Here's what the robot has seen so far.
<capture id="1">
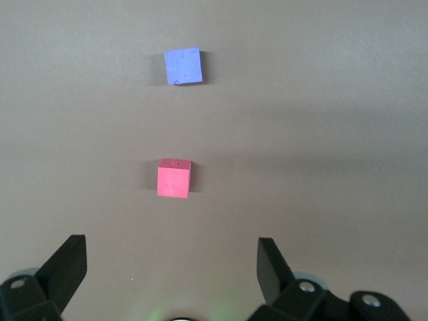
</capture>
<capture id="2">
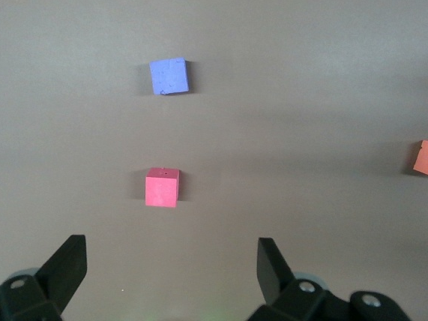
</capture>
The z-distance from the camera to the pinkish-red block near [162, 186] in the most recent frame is 55.7 centimeters.
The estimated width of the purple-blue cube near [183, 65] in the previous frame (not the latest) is 6.3 centimeters.
